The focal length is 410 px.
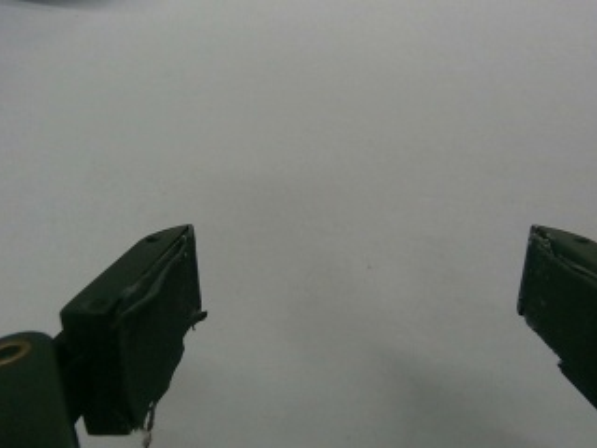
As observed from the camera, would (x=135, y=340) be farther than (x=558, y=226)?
No

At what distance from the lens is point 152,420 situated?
0.122 m

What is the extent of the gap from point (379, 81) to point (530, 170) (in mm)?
93

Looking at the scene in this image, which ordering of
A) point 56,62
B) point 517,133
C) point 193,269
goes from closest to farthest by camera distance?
1. point 193,269
2. point 517,133
3. point 56,62

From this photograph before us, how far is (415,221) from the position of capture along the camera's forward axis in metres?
0.165

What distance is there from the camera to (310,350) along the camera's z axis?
13.4 cm

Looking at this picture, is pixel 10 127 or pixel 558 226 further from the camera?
pixel 10 127

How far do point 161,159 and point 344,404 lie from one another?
13.1 cm

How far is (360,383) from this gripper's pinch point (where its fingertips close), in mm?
47

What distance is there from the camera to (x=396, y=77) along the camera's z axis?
0.226 metres

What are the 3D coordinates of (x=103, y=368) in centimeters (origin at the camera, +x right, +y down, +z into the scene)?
(-3.0, 2.3, 6.5)

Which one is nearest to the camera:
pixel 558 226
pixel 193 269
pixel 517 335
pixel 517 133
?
pixel 193 269

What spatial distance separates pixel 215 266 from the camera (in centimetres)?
15.5

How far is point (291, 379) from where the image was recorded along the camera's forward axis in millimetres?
129

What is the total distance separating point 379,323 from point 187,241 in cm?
7.8

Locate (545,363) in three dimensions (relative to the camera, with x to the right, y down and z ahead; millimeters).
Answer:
(82, 46, 129)

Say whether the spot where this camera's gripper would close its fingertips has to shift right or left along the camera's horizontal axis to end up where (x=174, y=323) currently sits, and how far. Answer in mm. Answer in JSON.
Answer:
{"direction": "left", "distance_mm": 41}

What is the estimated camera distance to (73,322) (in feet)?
0.211

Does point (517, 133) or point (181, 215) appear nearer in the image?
point (181, 215)

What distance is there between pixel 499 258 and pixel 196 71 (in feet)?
0.604

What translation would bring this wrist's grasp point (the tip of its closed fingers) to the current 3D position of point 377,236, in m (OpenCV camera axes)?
(0.016, -0.002, 0.049)

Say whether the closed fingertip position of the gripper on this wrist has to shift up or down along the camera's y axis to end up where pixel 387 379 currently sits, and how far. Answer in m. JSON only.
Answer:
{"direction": "down", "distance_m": 0.043}

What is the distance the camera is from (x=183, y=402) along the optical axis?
126mm

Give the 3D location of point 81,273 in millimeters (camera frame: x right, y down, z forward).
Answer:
(-79, 18, 153)

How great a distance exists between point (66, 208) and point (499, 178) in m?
0.187

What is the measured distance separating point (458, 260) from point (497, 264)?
0.015m

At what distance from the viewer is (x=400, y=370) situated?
0.425ft
